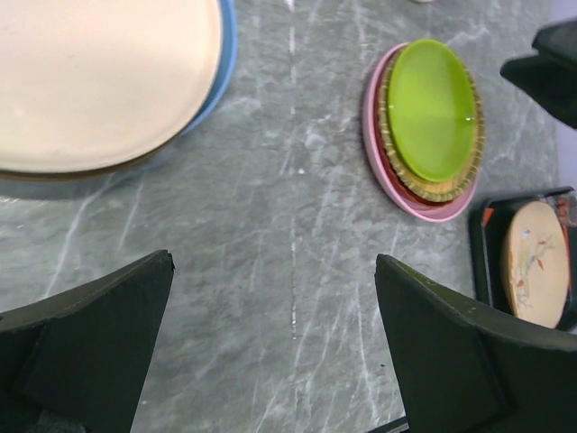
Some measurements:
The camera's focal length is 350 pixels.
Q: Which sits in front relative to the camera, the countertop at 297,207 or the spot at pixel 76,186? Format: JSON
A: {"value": "spot at pixel 76,186"}
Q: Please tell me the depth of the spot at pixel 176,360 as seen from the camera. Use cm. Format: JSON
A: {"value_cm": 25.3}
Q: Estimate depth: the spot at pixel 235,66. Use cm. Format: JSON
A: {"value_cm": 29.2}
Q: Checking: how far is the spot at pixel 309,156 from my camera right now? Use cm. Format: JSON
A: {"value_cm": 32.9}
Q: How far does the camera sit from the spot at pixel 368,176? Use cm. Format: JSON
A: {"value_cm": 37.0}
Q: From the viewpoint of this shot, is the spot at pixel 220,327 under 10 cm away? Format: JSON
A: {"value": false}
